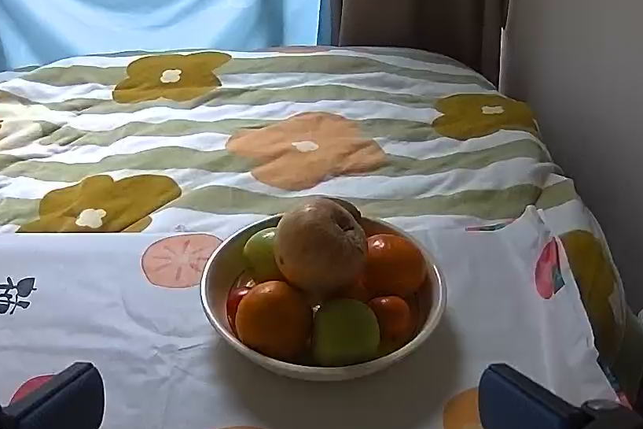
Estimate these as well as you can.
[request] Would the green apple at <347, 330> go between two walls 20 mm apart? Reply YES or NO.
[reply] NO.
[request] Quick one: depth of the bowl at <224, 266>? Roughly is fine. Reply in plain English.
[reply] The bowl at <224, 266> sits about 518 mm away.
